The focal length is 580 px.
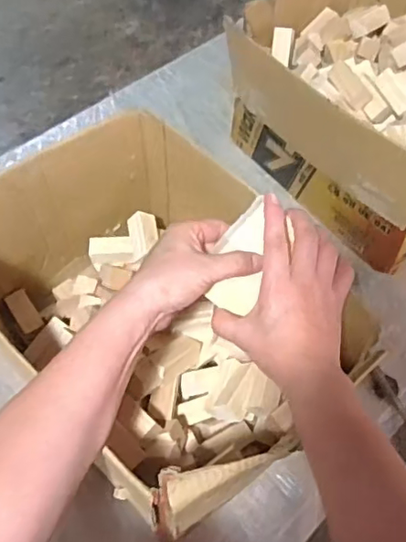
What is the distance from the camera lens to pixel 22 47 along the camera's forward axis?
2359 mm

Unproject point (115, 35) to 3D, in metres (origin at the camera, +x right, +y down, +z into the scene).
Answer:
(-0.354, -0.963, 2.410)

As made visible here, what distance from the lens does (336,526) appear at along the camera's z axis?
0.362 metres

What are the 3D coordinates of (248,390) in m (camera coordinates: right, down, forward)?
(0.046, 0.120, 0.573)

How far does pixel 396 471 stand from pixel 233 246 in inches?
8.69

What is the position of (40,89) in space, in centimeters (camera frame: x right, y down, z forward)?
(-62.3, -70.0, 228.4)

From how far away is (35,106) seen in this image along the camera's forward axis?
2.245 metres

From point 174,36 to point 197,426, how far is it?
226.1 centimetres

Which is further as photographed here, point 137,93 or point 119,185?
point 137,93

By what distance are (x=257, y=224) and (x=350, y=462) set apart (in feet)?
0.690

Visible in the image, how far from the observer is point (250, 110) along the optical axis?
835mm

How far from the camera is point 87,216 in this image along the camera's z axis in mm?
729

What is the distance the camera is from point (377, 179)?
2.235 feet

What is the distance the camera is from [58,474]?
0.378 metres

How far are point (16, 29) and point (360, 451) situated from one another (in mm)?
2458

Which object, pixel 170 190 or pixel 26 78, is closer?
pixel 170 190

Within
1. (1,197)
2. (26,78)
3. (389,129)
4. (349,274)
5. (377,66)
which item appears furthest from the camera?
(26,78)

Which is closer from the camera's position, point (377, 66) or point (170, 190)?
point (170, 190)

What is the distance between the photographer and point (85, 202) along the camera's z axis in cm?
70.4

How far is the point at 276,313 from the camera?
0.453 m

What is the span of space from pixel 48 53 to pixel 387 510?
7.742 feet

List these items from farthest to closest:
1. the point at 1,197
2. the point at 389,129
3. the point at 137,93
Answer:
1. the point at 137,93
2. the point at 389,129
3. the point at 1,197

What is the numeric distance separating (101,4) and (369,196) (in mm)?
2147
